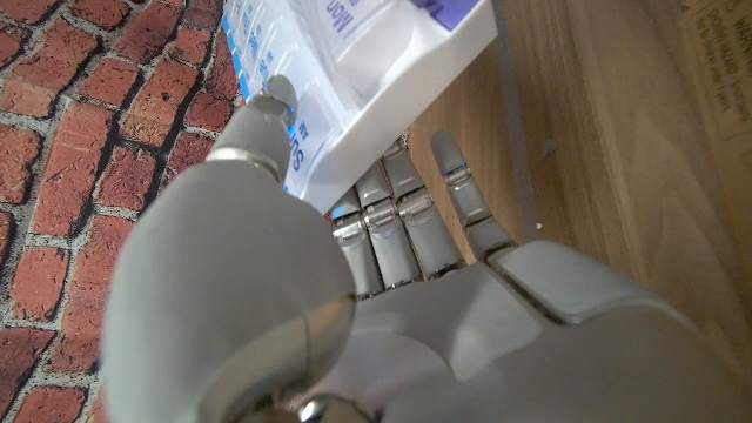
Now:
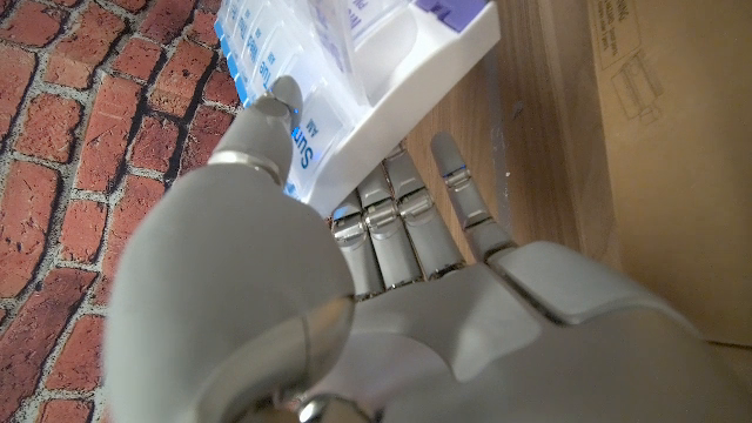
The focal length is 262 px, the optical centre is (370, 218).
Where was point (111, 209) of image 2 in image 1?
[73, 256]
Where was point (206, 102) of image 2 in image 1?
[188, 129]
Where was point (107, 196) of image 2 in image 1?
[69, 241]
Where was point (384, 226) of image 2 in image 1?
moved
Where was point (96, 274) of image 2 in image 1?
[55, 333]
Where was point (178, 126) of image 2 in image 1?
[155, 157]
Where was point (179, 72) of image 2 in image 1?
[157, 95]
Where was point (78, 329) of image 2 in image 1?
[27, 405]
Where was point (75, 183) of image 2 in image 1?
[31, 227]
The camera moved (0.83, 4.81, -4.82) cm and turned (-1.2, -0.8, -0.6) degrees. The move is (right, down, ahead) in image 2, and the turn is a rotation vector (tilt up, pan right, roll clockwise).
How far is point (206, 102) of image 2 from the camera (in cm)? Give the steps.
Same point in image 1: (188, 129)
Lens distortion: small, but non-square pixels can throw off triangulation
Depth by eye ≈ 48.1 cm
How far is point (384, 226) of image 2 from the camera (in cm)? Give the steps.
Same point in image 1: it moved, so can't triangulate
Depth by eye ≈ 11.7 cm
